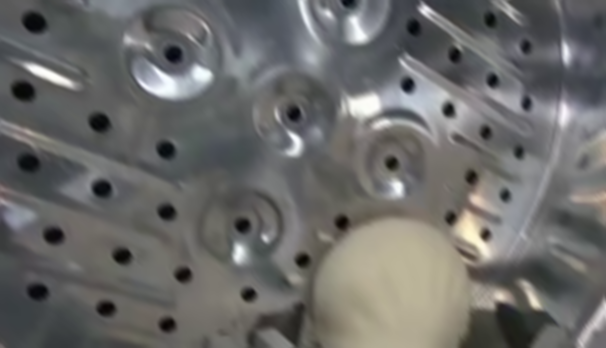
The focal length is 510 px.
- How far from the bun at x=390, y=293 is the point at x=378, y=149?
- 6.6 cm.
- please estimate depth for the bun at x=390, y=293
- 21.9 cm.
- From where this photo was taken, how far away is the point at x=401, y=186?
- 24.1 cm.
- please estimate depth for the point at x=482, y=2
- 23.2 cm.
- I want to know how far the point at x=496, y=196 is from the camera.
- 25.4 cm.
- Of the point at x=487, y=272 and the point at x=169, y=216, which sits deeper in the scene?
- The point at x=487, y=272.
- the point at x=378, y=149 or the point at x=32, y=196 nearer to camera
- The point at x=32, y=196.
